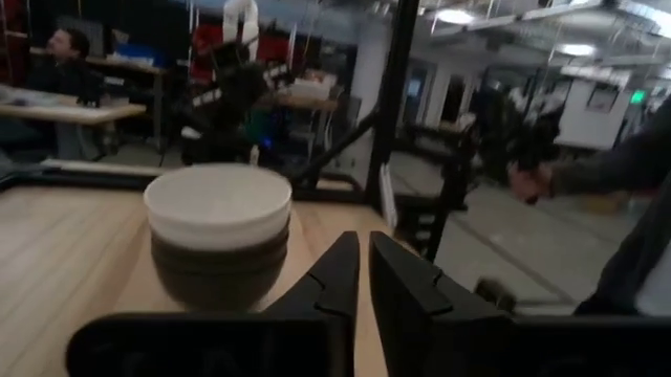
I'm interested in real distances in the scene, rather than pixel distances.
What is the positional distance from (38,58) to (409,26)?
4.610 metres

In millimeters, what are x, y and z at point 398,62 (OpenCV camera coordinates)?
(133, -284, 739)

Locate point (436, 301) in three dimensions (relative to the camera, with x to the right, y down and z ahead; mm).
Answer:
(18, 20, 63)

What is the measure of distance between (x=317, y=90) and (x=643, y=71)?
4.914 metres

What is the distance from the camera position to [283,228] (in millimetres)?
367

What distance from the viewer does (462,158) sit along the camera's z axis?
814 millimetres

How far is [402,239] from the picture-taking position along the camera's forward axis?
0.697 m

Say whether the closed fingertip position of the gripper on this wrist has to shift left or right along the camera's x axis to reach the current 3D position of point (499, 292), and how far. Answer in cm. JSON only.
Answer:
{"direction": "right", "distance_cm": 20.4}

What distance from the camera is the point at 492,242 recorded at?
10.789ft

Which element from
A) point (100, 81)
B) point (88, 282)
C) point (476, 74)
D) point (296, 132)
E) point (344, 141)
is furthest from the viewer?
point (476, 74)

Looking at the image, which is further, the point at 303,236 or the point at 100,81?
the point at 100,81

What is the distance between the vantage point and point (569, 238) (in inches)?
147.74

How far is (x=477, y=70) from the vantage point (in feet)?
16.612

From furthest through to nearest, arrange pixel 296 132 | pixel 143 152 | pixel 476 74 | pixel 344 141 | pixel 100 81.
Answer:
pixel 476 74
pixel 143 152
pixel 296 132
pixel 100 81
pixel 344 141

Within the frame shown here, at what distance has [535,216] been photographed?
4.397 m

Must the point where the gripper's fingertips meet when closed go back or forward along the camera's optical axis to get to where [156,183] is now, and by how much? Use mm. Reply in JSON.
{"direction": "forward", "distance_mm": 254}

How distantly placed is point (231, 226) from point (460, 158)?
0.647m

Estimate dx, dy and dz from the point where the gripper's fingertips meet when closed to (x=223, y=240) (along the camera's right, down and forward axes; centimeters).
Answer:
(-11.6, 2.6, 20.5)

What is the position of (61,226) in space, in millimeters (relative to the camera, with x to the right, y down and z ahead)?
(-429, 53, 520)

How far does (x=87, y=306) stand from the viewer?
0.367m

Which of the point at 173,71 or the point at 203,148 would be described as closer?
the point at 203,148

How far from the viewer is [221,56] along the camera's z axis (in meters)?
0.577

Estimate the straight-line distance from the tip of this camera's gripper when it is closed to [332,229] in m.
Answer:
0.586

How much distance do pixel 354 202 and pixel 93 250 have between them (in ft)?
1.822

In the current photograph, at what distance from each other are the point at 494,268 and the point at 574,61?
3.875 meters

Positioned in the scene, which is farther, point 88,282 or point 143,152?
point 143,152

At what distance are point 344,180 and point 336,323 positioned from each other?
1.004 metres
